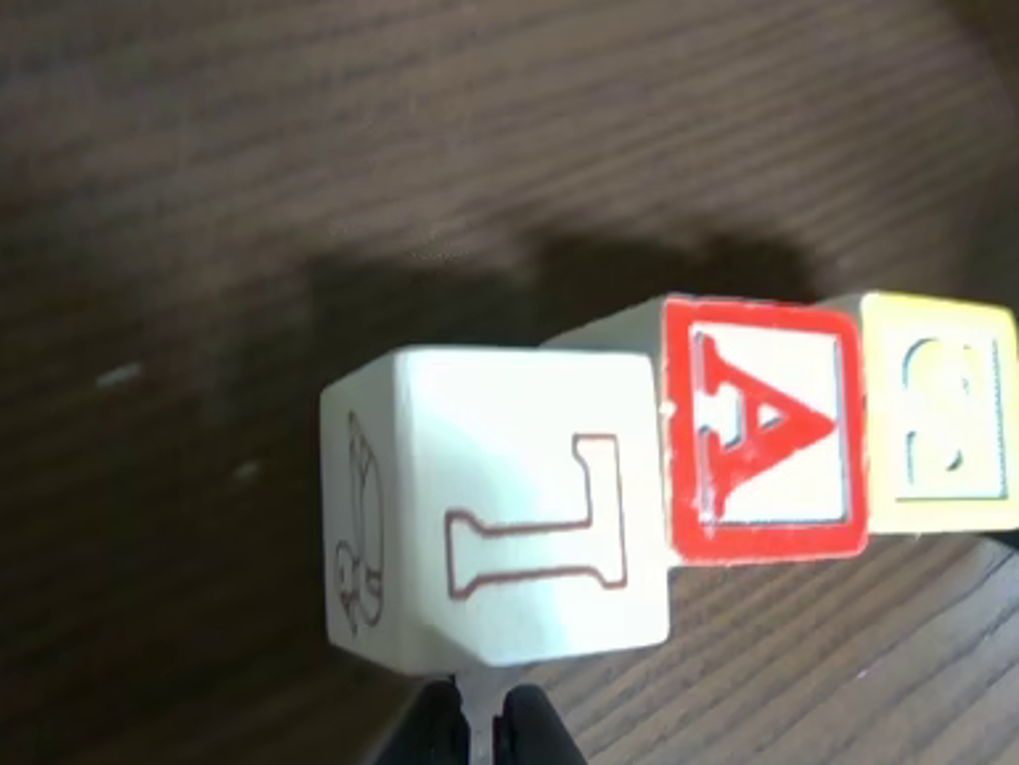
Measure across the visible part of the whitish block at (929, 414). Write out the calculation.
Physical size: about 3.0 cm
Edges: (920, 299), (940, 531)
Apparent size = sqrt((940 - 920)^2 + (531 - 299)^2) = 233 px
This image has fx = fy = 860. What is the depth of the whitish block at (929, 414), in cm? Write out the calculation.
Distance = focal length * physical size / apparent size = 860 * 3.0 / 233 = 11.1 cm
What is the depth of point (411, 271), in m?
0.115
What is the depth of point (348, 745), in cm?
10.5
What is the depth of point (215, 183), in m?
0.105
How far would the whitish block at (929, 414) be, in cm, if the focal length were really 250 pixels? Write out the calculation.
Distance = focal length * physical size / apparent size = 250 * 3.0 / 233 = 3.2 cm
